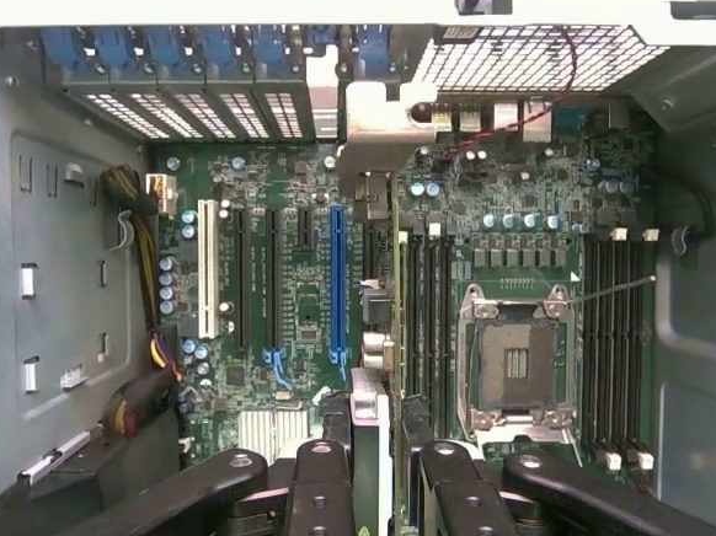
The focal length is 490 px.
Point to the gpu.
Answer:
(370, 335)

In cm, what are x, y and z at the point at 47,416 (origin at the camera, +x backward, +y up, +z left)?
(-19.9, -6.3, 13.2)

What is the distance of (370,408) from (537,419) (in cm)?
21.5

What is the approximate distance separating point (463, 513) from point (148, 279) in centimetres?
26.3

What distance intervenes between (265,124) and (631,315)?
0.258m

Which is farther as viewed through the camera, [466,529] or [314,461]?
[314,461]

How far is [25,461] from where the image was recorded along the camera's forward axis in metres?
0.185

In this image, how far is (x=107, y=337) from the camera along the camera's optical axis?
25.3 cm

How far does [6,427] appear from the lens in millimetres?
175

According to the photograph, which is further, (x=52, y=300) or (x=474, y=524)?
(x=52, y=300)

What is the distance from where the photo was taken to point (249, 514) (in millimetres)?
94

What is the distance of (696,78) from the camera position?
0.734 ft

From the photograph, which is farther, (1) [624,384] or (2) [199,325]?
(1) [624,384]

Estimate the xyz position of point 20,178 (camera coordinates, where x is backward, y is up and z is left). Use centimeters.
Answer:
(-18.4, 3.5, 13.2)

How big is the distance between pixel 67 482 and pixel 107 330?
0.087 m

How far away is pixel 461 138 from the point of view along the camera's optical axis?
0.307 metres

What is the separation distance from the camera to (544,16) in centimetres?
16.3

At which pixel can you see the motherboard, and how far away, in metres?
[303,321], 0.310 metres

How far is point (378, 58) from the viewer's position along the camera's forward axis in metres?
0.192
